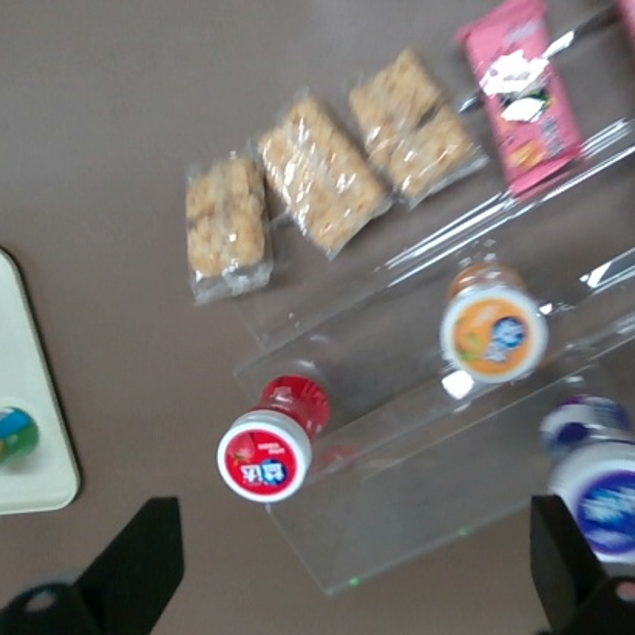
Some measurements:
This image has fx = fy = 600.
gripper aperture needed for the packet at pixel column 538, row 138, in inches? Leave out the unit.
2.0
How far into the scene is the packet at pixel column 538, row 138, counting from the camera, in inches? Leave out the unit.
15.7
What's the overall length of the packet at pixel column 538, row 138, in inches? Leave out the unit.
4.6
